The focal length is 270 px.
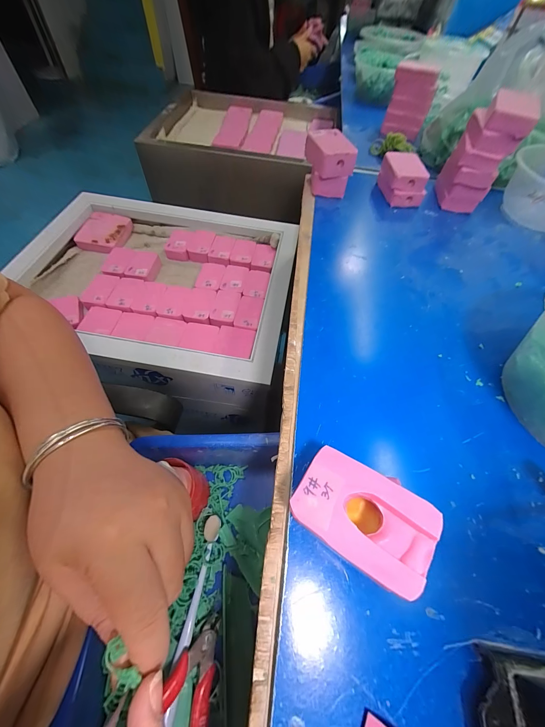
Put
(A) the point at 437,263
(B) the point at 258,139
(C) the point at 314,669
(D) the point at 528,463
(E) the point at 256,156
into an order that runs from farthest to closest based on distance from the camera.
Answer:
(B) the point at 258,139
(E) the point at 256,156
(A) the point at 437,263
(D) the point at 528,463
(C) the point at 314,669

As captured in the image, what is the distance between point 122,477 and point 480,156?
482 mm

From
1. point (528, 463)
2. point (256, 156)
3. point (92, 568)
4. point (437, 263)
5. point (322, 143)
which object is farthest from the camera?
point (256, 156)

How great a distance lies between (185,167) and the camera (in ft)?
2.234

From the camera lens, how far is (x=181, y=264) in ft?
1.862

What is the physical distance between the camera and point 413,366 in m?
0.241

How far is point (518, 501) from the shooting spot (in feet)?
0.613

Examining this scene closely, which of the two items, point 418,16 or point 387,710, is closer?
point 387,710

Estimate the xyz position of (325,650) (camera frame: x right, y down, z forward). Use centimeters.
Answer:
(2.8, 15.3, 14.3)

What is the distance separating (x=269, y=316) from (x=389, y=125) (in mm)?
424

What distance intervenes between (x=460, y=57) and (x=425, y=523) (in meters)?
0.864

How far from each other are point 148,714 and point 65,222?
73.6cm

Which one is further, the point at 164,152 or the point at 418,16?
the point at 418,16

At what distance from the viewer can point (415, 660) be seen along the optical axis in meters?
0.143

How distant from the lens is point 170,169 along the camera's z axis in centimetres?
68.8

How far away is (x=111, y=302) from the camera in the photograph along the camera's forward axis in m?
0.476

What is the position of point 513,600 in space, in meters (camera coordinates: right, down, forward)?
(0.142, 0.140, 0.159)

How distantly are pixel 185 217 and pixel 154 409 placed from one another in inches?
17.16

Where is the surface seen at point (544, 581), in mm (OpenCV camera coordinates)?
(166, 133, 165)

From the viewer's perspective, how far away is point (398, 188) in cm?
36.0

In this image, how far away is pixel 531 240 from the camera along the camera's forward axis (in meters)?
0.355

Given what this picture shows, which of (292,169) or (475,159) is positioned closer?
(475,159)

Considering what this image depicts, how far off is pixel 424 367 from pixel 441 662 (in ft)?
0.621
